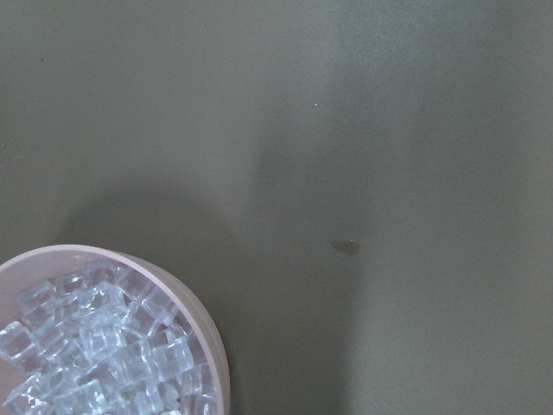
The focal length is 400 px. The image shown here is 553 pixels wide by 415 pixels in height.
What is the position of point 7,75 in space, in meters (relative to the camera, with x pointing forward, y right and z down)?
(0.378, -0.257, -0.124)

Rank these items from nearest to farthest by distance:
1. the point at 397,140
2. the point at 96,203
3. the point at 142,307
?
the point at 142,307
the point at 397,140
the point at 96,203

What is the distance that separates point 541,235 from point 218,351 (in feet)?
0.797

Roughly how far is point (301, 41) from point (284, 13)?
1.11 inches

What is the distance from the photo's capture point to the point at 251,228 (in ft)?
1.079

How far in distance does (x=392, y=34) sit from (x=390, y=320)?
0.223 m

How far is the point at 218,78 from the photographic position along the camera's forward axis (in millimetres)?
339

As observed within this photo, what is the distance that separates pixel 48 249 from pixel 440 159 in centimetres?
28.1

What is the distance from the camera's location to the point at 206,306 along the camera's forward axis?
0.333 meters

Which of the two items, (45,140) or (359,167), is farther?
(45,140)

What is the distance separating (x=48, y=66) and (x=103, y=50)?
0.057 metres

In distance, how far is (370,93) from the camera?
316 mm

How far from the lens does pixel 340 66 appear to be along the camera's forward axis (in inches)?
12.65

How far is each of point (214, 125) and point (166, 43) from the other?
0.286 feet

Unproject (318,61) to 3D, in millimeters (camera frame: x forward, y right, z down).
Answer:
(325, 33, -117)

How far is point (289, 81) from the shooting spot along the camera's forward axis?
32.8 cm

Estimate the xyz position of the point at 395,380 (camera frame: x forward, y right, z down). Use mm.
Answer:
(304, 90, 133)

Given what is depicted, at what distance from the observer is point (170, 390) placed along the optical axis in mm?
281

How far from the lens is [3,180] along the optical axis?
0.374 m

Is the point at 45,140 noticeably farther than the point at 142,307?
Yes

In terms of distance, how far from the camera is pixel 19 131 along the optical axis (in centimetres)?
37.3

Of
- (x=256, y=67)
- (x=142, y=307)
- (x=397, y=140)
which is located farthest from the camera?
(x=256, y=67)

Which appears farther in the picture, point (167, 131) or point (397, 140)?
point (167, 131)
